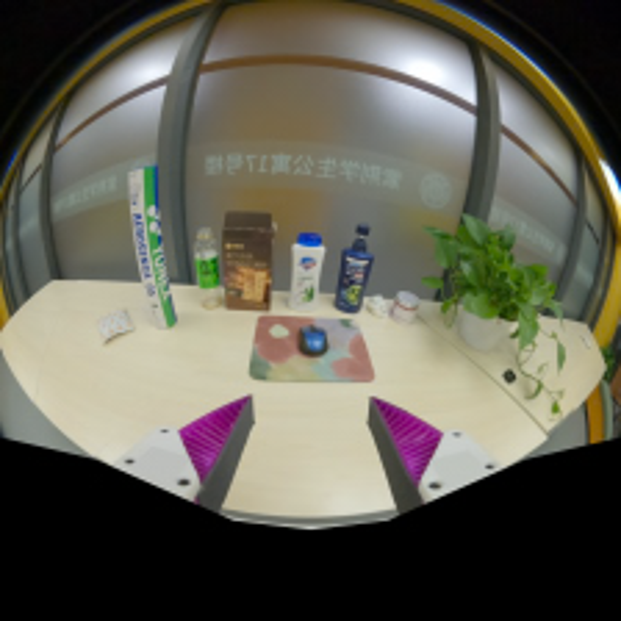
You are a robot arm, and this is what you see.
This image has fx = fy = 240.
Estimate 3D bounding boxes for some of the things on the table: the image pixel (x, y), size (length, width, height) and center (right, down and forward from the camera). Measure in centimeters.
small black object: [311, 339], [5.7, 5.6, 4.2], [0.4, 7.0, 52.2] cm

